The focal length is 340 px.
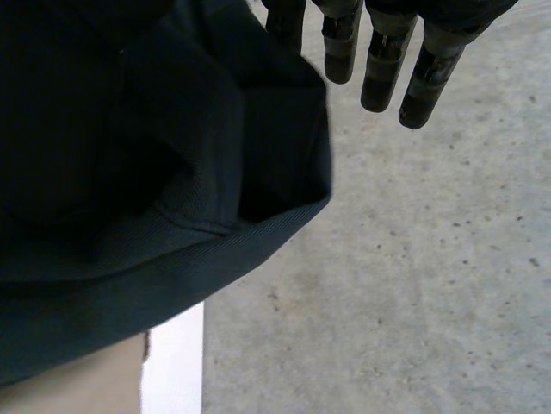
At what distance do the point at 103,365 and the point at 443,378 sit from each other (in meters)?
0.38

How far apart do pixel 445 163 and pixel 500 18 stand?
287mm

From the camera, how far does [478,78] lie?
1.745 ft

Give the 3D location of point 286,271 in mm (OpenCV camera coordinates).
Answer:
(20, 98, 497)

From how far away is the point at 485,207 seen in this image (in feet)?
1.51

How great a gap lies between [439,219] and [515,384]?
20.7cm

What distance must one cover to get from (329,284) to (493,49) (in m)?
0.46

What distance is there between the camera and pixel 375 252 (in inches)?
18.69

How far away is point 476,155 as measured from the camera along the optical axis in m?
0.49

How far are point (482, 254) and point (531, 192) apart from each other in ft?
0.36

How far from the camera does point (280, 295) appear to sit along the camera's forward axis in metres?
0.49

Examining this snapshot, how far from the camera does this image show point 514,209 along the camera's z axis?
449mm

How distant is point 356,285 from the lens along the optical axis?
46.5 centimetres

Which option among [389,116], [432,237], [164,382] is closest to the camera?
[164,382]

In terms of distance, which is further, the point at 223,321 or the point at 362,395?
the point at 223,321

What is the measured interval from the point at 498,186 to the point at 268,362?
0.40 m

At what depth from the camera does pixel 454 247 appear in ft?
1.48

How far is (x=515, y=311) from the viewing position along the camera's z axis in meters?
0.41

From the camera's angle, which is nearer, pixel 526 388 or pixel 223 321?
pixel 526 388

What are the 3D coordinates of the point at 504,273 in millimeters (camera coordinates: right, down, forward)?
(293, 88, 424)

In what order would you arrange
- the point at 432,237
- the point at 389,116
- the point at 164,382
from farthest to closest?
1. the point at 389,116
2. the point at 432,237
3. the point at 164,382

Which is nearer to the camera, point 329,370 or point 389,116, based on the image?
point 329,370

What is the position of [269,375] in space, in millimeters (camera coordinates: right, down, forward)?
(-3, 228, 450)
